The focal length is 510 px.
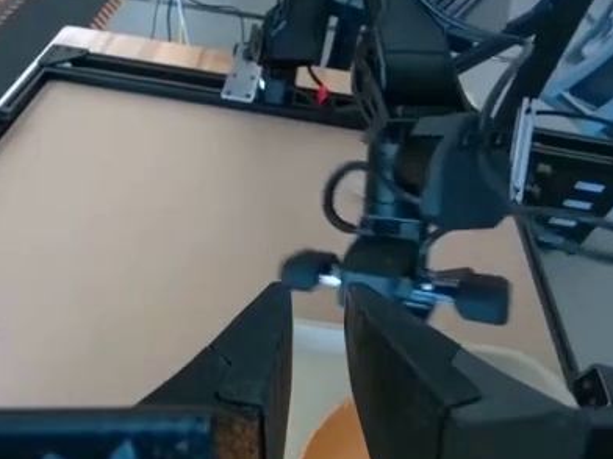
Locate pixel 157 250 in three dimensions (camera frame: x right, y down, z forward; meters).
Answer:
(-0.187, 0.026, 0.621)

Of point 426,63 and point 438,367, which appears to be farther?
point 426,63

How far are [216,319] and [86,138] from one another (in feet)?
1.24

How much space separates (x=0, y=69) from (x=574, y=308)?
2655 mm

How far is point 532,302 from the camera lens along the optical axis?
691 millimetres

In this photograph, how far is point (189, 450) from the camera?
3.5cm

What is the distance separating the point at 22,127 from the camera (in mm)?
731

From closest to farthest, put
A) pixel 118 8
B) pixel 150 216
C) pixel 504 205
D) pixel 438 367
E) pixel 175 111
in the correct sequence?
1. pixel 438 367
2. pixel 504 205
3. pixel 150 216
4. pixel 175 111
5. pixel 118 8

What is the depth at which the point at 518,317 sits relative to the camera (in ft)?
2.19

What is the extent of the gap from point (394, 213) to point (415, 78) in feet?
0.35

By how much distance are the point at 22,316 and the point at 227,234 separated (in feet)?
0.85

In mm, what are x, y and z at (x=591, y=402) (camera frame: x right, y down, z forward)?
(291, 177, 540)

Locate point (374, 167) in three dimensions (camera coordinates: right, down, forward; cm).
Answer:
(5.5, -5.1, 41.7)

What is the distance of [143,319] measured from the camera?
1.802ft

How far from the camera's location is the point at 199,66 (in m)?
0.96

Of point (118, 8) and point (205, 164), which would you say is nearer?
point (205, 164)

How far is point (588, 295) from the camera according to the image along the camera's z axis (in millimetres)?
2069

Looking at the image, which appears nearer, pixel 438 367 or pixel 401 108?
pixel 438 367

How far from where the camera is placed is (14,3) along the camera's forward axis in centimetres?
264.2

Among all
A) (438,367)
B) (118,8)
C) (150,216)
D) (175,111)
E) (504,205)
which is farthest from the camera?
(118,8)

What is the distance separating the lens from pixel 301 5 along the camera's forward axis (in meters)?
0.66

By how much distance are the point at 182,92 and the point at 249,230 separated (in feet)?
1.09

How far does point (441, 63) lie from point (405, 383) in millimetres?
381
